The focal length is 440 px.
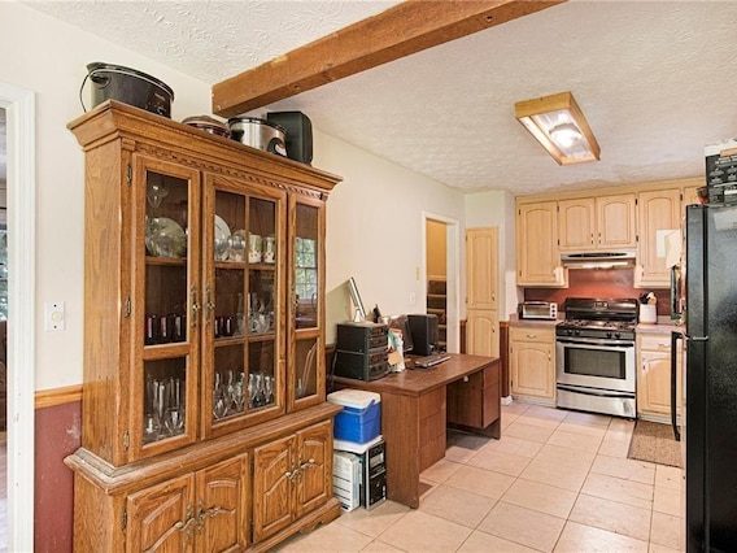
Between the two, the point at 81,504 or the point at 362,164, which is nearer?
the point at 81,504

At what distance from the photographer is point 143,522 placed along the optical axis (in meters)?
1.74

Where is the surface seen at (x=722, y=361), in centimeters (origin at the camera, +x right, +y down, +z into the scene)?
(149, 36, 187)

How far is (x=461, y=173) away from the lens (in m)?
4.36

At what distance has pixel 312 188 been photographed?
104 inches

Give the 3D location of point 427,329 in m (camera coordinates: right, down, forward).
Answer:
(0.52, 0.46, 3.85)

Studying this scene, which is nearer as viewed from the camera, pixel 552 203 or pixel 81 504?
pixel 81 504

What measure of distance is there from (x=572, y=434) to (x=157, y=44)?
443cm

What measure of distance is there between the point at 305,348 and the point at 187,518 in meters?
1.05

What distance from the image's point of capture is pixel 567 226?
5189 mm

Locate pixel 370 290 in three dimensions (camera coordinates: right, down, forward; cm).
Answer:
(2, 11, 366)

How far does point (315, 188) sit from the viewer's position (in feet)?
8.74

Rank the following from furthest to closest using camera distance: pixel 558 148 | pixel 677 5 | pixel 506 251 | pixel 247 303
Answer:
pixel 506 251 → pixel 558 148 → pixel 247 303 → pixel 677 5

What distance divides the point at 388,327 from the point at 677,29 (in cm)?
233

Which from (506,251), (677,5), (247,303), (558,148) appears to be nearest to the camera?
(677,5)

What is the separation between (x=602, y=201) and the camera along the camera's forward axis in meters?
5.00

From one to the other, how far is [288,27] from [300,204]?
94cm

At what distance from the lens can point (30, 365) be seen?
1.77 m

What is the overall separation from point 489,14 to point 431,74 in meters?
0.77

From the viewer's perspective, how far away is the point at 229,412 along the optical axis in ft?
7.18

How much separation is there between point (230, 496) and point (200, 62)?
7.00ft

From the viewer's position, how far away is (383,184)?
3.84 m
